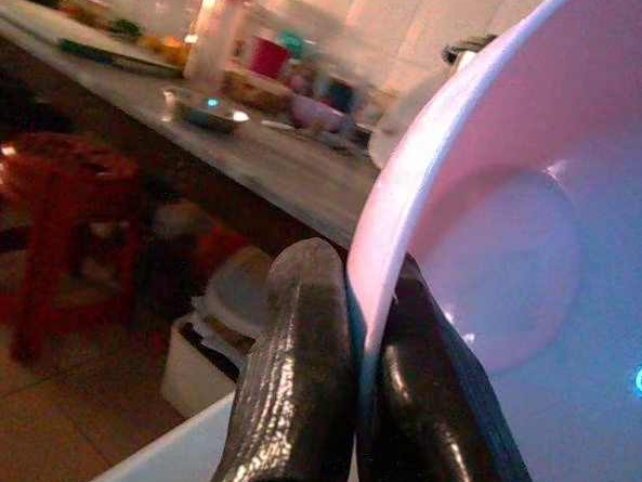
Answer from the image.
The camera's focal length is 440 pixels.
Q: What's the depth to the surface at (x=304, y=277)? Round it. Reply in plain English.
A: That's 0.07 m.
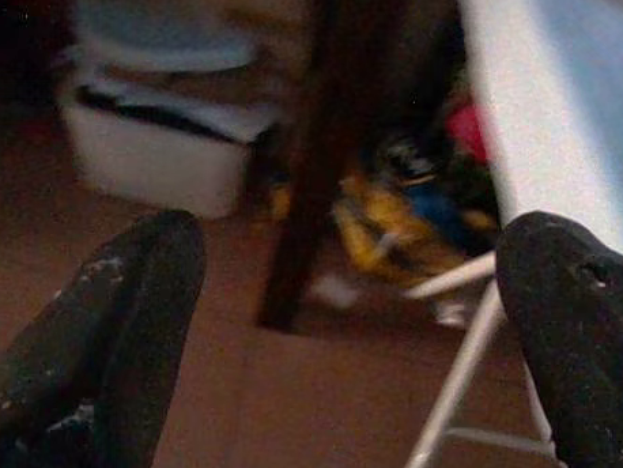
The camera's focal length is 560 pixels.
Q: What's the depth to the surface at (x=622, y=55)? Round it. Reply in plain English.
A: That's 0.21 m.
